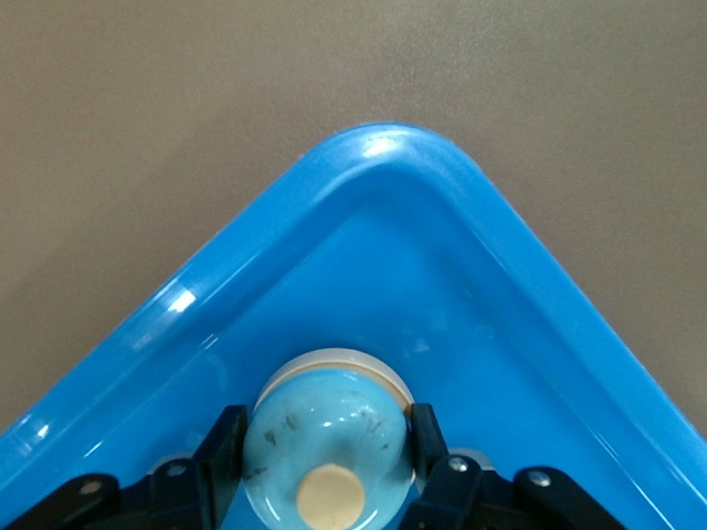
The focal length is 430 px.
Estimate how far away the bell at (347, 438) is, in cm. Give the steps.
True size ≈ 5.1 cm
Edge pixels: (245, 438), (409, 438)
Size in pixels = 409 - 245 = 164 px
Depth = focal length × true size / size in pixels = 430 × 5.1 / 164 = 13.4 cm
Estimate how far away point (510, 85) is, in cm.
15.9
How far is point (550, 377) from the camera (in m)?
0.167
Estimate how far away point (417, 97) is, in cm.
16.0
